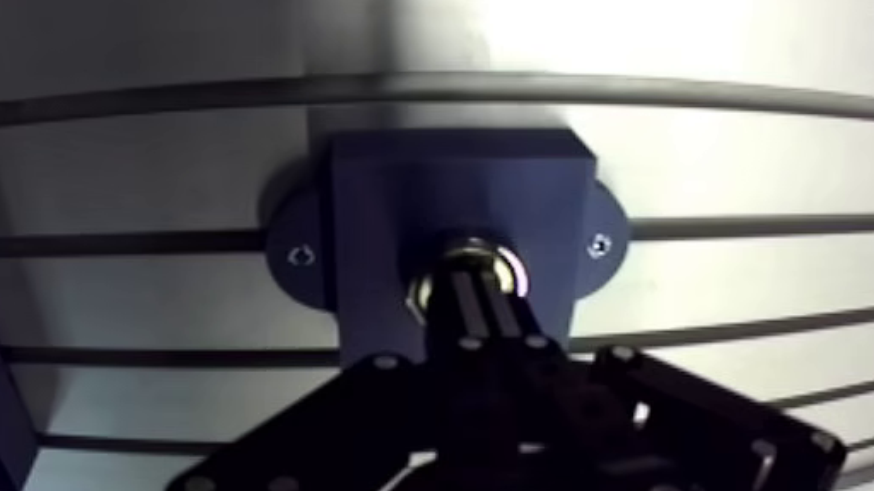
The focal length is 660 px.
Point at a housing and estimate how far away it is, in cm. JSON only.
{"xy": [388, 198], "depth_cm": 18.0}
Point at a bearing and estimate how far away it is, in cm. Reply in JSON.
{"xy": [507, 270], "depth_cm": 18.2}
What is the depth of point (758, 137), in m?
0.20
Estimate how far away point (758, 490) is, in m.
0.10
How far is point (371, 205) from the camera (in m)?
0.18
